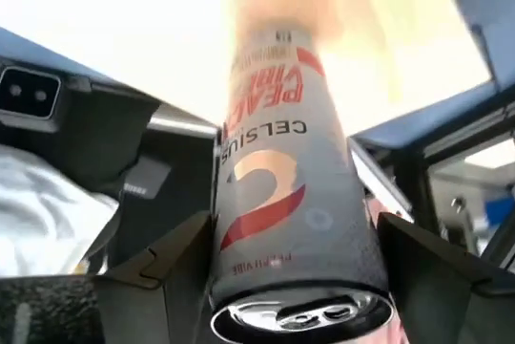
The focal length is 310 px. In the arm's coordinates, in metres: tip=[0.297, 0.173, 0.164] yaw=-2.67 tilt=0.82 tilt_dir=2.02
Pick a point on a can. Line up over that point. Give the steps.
Can: pixel (298, 275)
Spot straight below the gripper: (298, 71)
Gap right in the image ≈ -0.003 m
Gap up in the image ≈ 0.029 m, ignoring height (the point only appears below the landing spot because of the viewpoint)
Image right, in the arm's axes = (cos(yaw), sin(yaw)) = (cos(-2.67), sin(-2.67)) = (-0.891, -0.454)
Image up, in the arm's axes = (-sin(yaw), cos(yaw)) = (0.454, -0.891)
Move = gap right × image right + gap up × image up = -0.003 × (-0.891, -0.454) + 0.029 × (0.454, -0.891) = (0.016, -0.024) m
Goal = tip + move = (0.297, 0.173) + (0.016, -0.024) = (0.313, 0.149) m
Length of the move = √(0.016² + (-0.024)²) = 0.029 m
Lined up before the move (within 0.02 m)? 0.029 ≥ 0.02, so no
